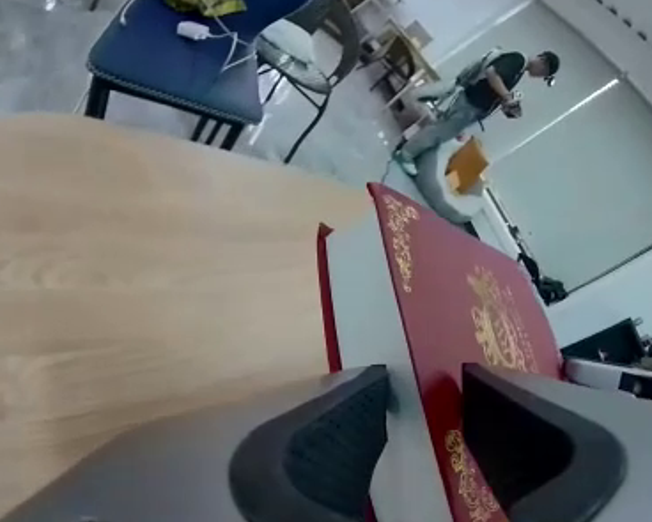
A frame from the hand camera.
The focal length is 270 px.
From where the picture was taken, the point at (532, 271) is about 213.6 centimeters away.
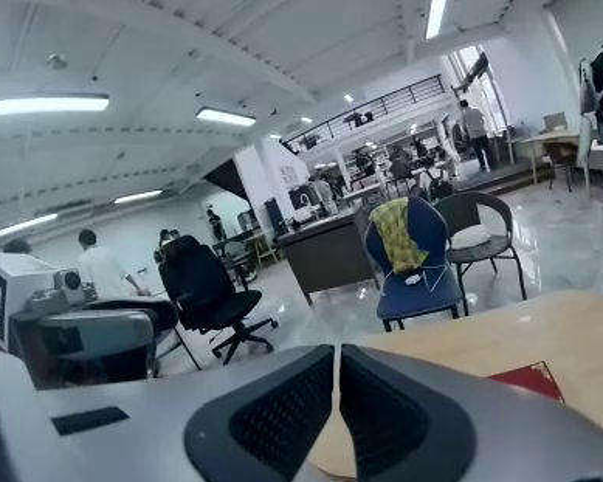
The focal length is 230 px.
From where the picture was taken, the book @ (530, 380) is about 30.7 centimeters away.
